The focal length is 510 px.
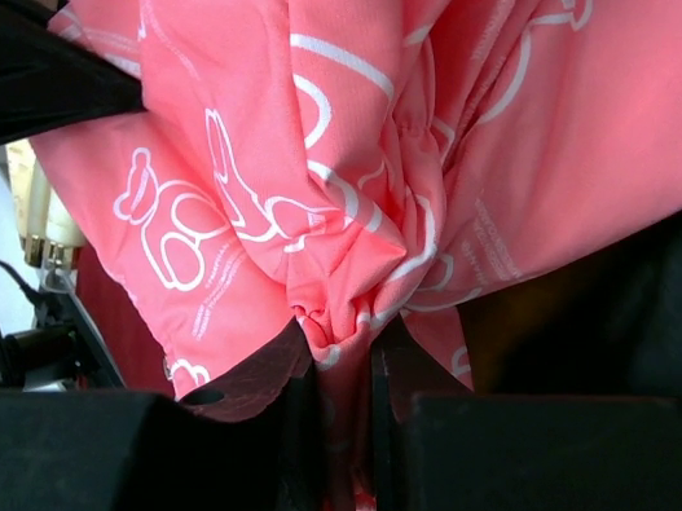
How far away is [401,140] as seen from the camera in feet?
0.39

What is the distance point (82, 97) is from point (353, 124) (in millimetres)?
148

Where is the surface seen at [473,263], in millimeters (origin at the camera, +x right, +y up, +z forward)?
(38, -2, 146)

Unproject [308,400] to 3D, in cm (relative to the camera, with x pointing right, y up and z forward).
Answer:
(-0.6, -2.6, 9.2)

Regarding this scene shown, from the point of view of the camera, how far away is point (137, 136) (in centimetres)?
21.0

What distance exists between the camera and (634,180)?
0.452ft

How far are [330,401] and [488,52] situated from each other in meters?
0.10

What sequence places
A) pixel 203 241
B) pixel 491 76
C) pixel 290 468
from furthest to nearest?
pixel 203 241
pixel 491 76
pixel 290 468

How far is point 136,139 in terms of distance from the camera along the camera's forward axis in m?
0.21

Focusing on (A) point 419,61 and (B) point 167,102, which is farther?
(B) point 167,102

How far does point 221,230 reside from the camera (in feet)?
0.57

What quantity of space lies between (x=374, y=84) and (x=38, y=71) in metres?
0.15

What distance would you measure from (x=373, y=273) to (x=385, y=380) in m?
0.03

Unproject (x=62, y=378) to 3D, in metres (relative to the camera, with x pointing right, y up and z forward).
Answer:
(-0.295, -0.130, 0.560)

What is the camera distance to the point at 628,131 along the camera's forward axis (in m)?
0.14

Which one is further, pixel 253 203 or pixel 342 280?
pixel 253 203

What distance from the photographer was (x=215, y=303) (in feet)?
0.55

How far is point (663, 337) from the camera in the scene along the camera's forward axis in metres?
0.16

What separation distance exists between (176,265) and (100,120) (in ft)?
0.27

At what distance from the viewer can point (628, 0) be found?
136 millimetres

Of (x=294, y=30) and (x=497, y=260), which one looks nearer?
(x=294, y=30)

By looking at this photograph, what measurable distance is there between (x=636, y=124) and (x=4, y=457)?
0.15 m

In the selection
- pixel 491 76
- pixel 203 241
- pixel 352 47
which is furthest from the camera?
pixel 203 241
